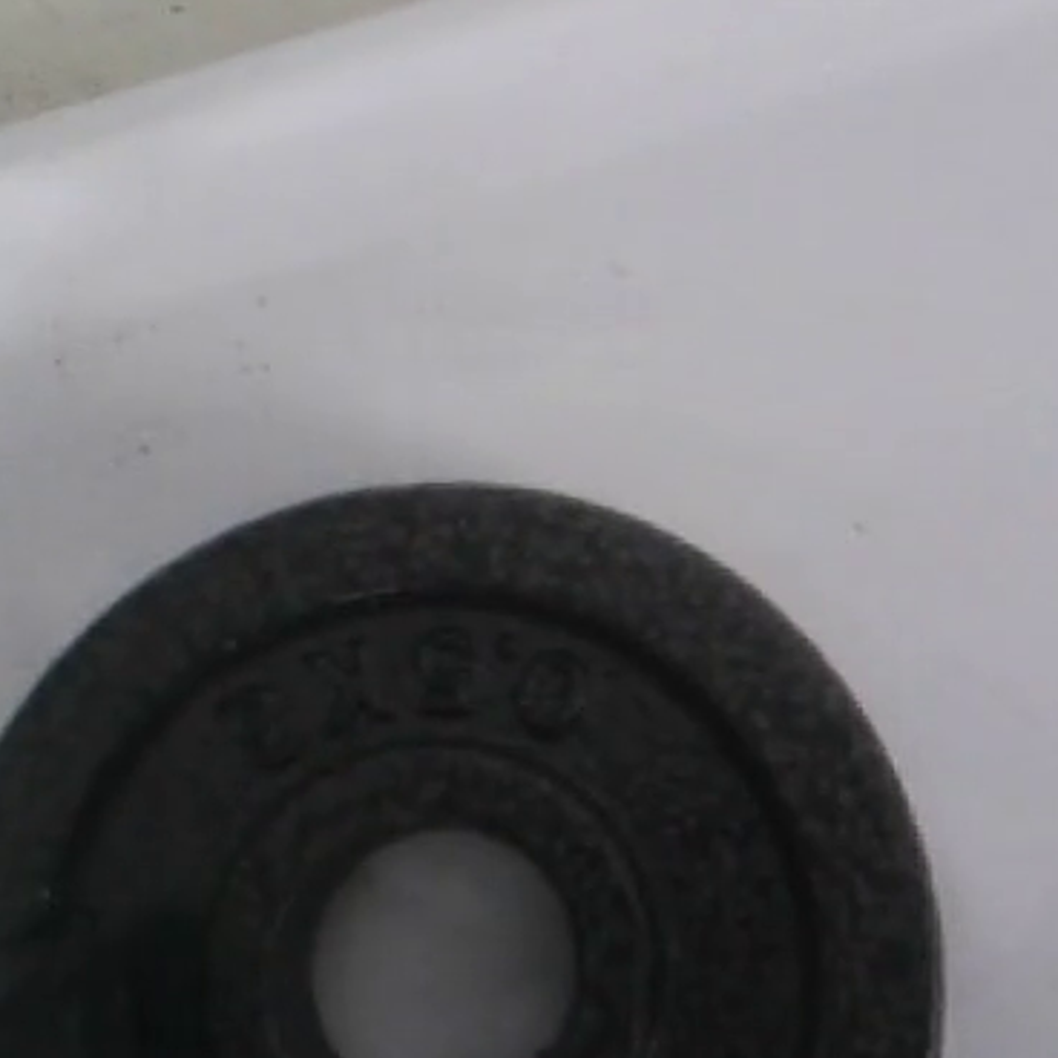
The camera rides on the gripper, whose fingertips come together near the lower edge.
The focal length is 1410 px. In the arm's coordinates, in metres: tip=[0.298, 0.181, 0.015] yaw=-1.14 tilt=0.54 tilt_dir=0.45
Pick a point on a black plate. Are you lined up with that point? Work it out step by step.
Black plate: pixel (691, 714)
Where the gripper would land: (674, 1017)
Gap right in the image: about 0.001 m
Gap up in the image: about 0.025 m
Image right, in the arm's axes = (cos(yaw), sin(yaw)) = (cos(-1.14), sin(-1.14)) = (0.418, -0.909)
Image up, in the arm's axes = (-sin(yaw), cos(yaw)) = (0.909, 0.418)
Move = gap right * image right + gap up * image up = 0.001 * (0.418, -0.909) + 0.025 * (0.909, 0.418) = (0.023, 0.010) m
New position = tip + move = (0.298, 0.181) + (0.023, 0.010) = (0.321, 0.191) m
Length of the move = sqrt(0.023^2 + 0.010^2) = 0.025 m
Lined up (within 0.02 m)? 0.025 >= 0.02, so no
